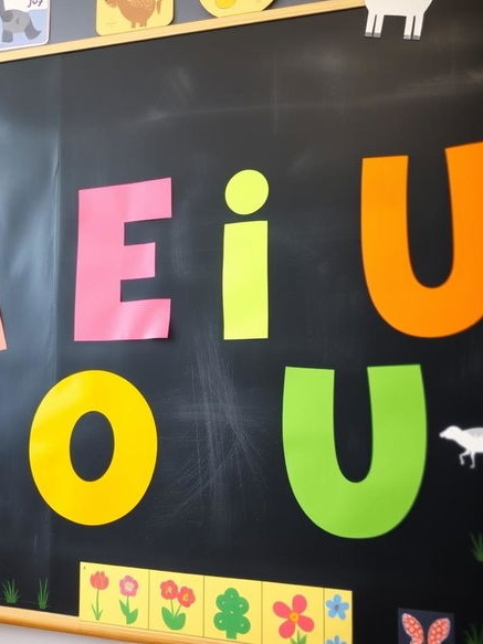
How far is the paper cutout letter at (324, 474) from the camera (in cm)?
153.0
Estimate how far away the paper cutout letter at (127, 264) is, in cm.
177.4
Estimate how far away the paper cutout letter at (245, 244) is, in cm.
166.5
